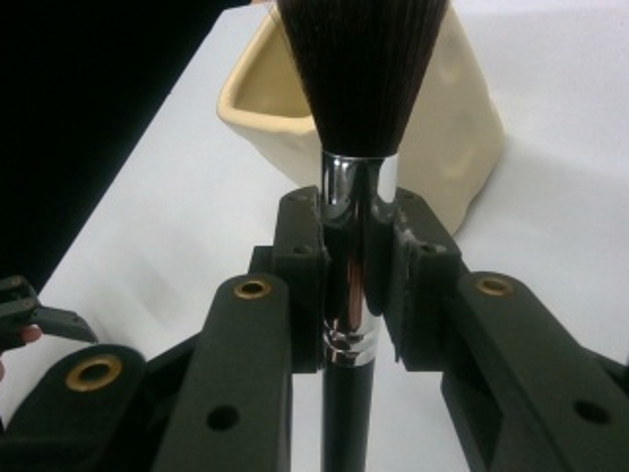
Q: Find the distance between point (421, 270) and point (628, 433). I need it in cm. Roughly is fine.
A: approx. 4 centimeters
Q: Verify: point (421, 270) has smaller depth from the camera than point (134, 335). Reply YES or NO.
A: YES
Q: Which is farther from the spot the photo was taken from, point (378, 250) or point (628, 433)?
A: point (378, 250)
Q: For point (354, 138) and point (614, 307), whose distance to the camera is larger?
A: point (614, 307)
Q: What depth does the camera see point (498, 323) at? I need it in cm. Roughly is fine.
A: approx. 6 centimeters
